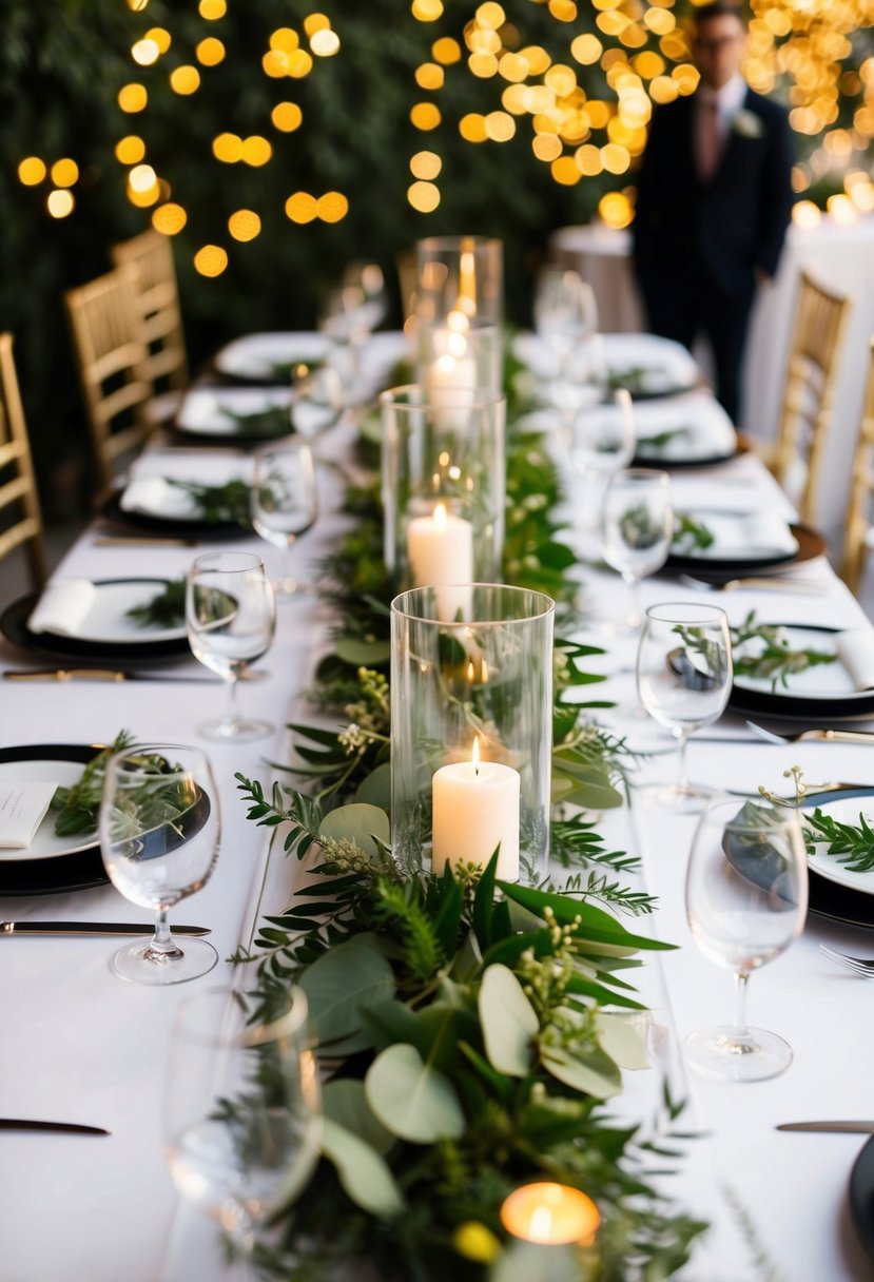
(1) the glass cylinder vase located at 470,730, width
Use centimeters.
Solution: 14.3 cm.
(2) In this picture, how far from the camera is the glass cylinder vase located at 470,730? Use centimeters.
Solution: 196.1 cm.
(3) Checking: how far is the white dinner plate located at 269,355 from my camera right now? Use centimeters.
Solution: 391.1 cm.
